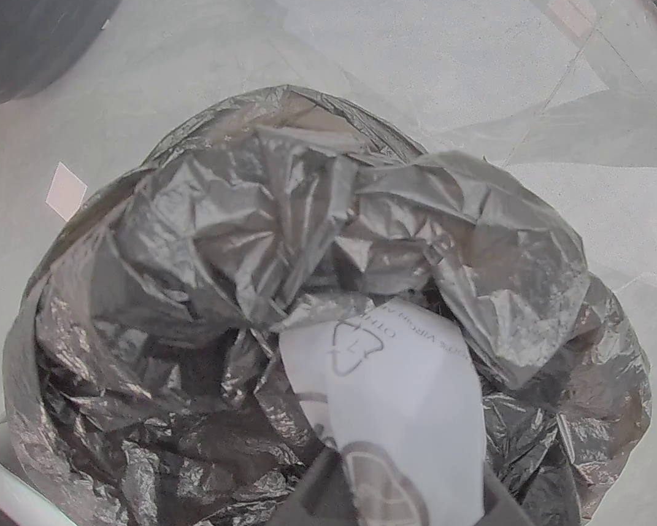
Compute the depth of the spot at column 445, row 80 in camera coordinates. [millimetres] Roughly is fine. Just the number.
254
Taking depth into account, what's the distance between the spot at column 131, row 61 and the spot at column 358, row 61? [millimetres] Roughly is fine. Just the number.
226
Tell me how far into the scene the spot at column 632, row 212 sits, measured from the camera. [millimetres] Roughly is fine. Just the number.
280
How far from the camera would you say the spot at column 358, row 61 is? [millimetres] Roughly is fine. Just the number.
253
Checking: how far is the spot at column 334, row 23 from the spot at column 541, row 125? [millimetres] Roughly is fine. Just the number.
233
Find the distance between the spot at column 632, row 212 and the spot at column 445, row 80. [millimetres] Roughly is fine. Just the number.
296
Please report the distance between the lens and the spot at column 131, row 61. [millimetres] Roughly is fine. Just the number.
258
